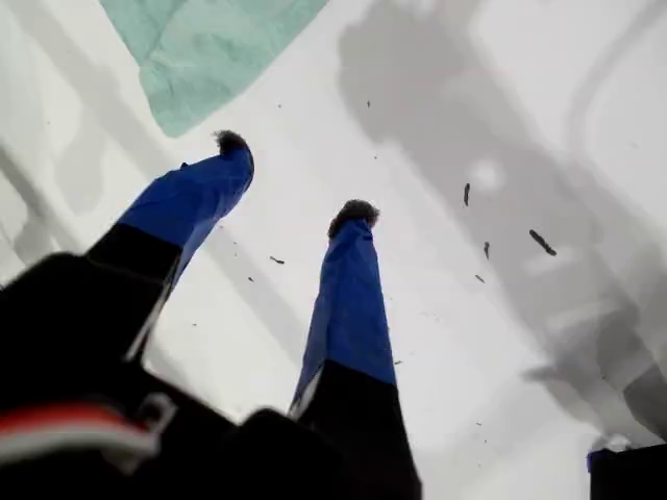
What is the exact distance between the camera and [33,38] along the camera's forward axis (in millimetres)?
357

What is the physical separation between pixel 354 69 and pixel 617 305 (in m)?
0.15

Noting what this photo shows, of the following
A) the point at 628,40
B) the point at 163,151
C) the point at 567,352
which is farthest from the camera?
the point at 163,151

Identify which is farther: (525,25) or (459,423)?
(459,423)

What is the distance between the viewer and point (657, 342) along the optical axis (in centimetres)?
20.8

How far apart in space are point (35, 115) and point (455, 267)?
1.130 ft

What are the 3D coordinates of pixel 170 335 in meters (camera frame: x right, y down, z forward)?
(-0.127, 0.068, 0.406)

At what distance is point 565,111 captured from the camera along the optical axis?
0.611 feet

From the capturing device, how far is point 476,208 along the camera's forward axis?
22.0 centimetres

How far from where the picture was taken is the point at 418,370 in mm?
284

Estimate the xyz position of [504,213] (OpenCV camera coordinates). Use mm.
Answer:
(73, -16, 215)

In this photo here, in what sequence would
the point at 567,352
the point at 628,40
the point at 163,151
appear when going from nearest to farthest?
the point at 628,40, the point at 567,352, the point at 163,151

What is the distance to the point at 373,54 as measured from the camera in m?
0.21

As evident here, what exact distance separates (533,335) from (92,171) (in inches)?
12.68

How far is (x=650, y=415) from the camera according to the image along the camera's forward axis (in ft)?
0.74

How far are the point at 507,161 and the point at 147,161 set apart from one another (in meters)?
0.24

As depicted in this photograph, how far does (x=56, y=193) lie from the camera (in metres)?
0.42

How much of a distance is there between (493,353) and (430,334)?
3.2cm

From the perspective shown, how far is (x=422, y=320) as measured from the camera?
0.27 meters

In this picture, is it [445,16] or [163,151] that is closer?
[445,16]

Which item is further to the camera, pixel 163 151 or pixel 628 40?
pixel 163 151

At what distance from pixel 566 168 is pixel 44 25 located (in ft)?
1.11

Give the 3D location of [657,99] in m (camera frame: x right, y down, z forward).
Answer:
(0.108, -0.050, 0.171)
